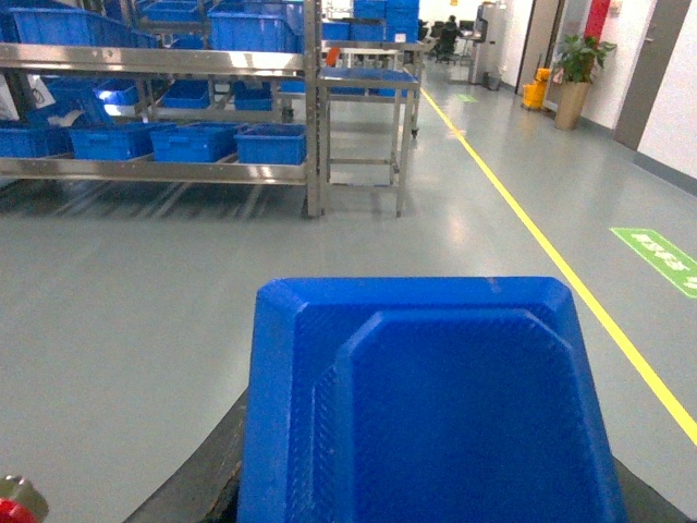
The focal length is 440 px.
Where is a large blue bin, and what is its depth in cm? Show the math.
Position in the image: (433, 400)
Opposite edges: (248, 400), (597, 400)
Span in pixels = 597 - 248 = 349 px
Actual span: about 5.0 cm
Depth = focal length * actual span / span in pixels = 440 * 5.0 / 349 = 6.3 cm
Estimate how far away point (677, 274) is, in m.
2.233
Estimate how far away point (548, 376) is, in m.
0.062
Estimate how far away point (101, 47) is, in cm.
202.3
